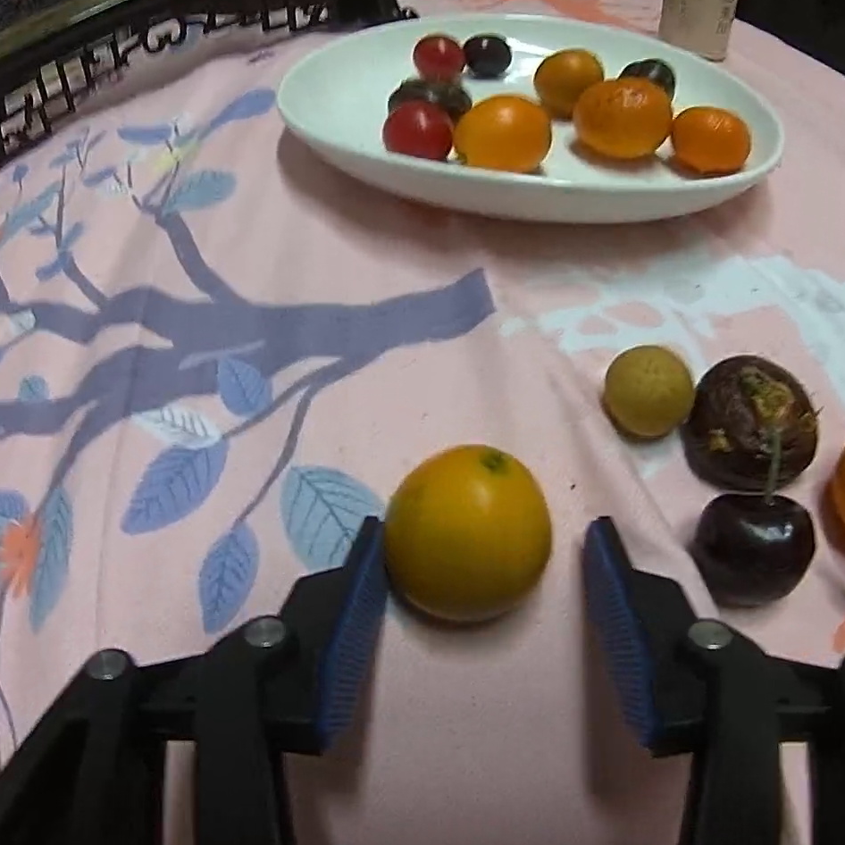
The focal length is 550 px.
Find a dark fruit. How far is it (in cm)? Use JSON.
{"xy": [755, 546], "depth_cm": 10.7}
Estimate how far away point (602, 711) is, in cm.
10.3
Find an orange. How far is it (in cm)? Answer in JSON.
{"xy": [467, 522], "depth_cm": 10.2}
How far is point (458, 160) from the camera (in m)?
0.214
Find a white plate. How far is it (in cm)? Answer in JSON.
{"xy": [333, 94], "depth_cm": 25.7}
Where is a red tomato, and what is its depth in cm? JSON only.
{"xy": [418, 130], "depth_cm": 20.0}
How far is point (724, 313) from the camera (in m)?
0.184
